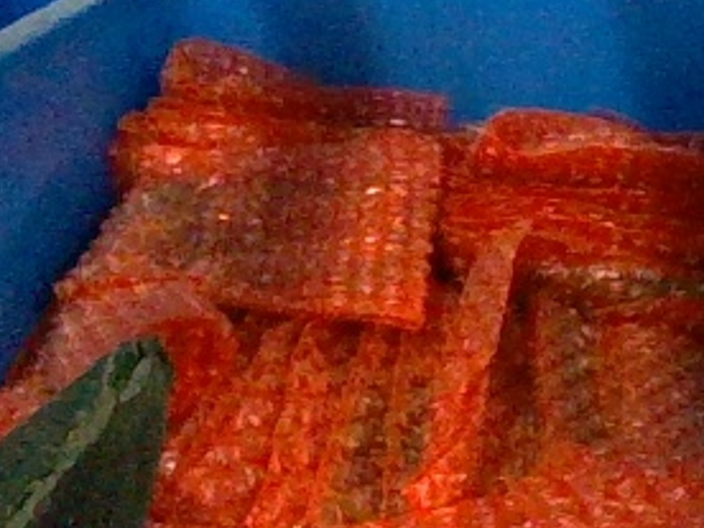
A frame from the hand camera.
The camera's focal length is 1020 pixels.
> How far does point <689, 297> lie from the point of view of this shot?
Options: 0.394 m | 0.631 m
0.394 m
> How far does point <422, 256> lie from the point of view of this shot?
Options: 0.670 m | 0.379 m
0.379 m
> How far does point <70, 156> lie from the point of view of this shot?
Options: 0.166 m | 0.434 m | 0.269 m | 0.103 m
0.434 m
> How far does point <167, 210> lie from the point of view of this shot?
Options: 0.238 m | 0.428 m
0.428 m
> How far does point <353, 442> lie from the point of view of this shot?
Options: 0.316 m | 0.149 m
0.316 m
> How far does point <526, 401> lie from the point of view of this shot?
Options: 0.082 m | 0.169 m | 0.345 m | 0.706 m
0.345 m
